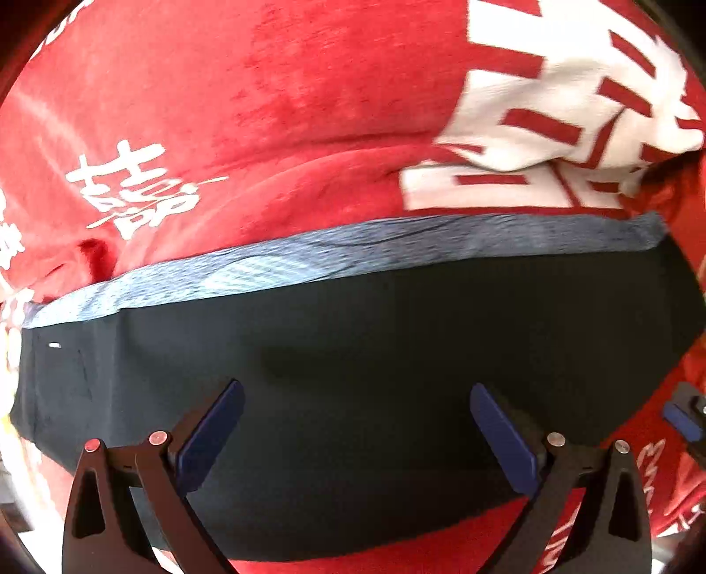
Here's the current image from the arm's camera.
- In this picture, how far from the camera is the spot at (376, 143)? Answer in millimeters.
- 150 mm
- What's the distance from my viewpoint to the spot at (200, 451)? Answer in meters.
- 0.067 m
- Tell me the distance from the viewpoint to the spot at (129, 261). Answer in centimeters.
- 20.2 cm
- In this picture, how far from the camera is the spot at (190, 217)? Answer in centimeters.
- 18.8 cm
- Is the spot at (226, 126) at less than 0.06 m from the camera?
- no
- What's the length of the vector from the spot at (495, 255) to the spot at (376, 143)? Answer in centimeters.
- 10.2 cm
